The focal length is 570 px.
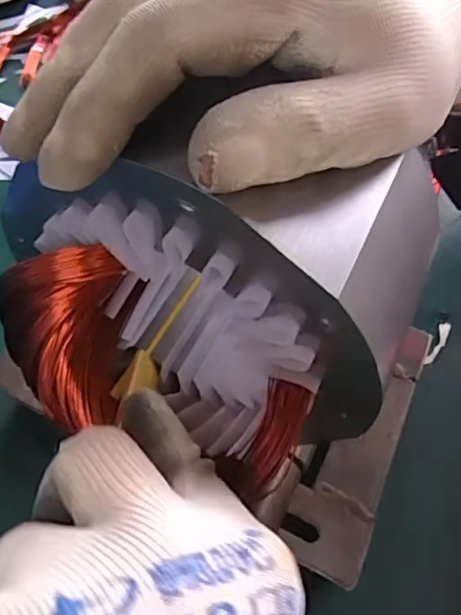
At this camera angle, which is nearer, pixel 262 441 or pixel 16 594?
pixel 16 594

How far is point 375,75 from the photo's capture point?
14.5cm

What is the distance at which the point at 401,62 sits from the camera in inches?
5.80

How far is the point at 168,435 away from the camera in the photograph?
7.68 inches

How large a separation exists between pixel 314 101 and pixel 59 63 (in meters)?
0.07

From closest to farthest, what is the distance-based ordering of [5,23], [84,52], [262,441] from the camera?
[84,52] < [262,441] < [5,23]

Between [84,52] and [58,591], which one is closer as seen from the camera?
[58,591]

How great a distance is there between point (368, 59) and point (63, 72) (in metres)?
0.08

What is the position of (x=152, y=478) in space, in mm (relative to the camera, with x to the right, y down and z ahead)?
(-21, 44, 156)

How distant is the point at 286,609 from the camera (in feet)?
0.46

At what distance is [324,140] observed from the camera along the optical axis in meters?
0.14

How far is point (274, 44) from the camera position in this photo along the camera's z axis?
140 mm

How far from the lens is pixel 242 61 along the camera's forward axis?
0.466ft

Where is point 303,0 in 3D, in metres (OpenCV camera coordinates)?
(0.018, -0.078, 0.137)

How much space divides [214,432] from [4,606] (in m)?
0.11

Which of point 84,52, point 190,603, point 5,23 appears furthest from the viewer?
point 5,23

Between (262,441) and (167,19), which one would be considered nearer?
(167,19)

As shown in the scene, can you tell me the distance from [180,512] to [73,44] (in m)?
0.13

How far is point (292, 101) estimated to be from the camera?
0.441ft

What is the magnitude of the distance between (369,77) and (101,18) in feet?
0.24

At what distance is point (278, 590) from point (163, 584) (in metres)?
0.03

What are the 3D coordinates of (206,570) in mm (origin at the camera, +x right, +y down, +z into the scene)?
(-5, 57, 133)

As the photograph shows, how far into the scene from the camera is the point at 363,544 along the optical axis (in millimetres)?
255
